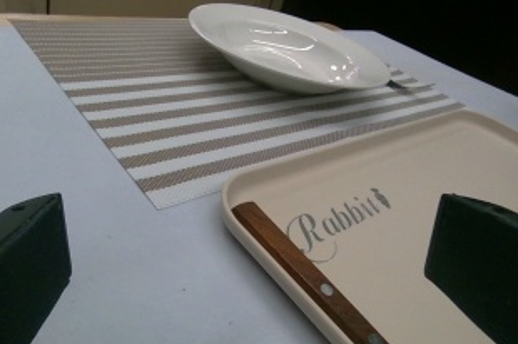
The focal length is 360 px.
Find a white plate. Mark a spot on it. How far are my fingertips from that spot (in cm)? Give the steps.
Where the fingertips would meet: pixel (239, 224), depth ≈ 11.4 cm
White plate: pixel (298, 57), depth ≈ 43.0 cm
Forward = object depth - fingertip depth = 43.0 - 11.4 = 31.6 cm
Right of the fingertips ≈ 9.7 cm
Down from the fingertips ≈ -17.8 cm
Distance = sqrt(forward^2 + right^2 + down^2) = sqrt(31.6^2 + 9.7^2 + (-17.8)^2) = 37.5 cm
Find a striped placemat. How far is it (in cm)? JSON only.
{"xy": [189, 124], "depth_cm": 27.2}
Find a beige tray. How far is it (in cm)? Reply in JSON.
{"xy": [453, 154], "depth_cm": 32.9}
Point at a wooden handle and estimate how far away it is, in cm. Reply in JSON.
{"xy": [335, 304], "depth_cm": 15.6}
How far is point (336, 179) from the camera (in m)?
0.253
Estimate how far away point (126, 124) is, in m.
0.255
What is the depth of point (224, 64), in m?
0.381
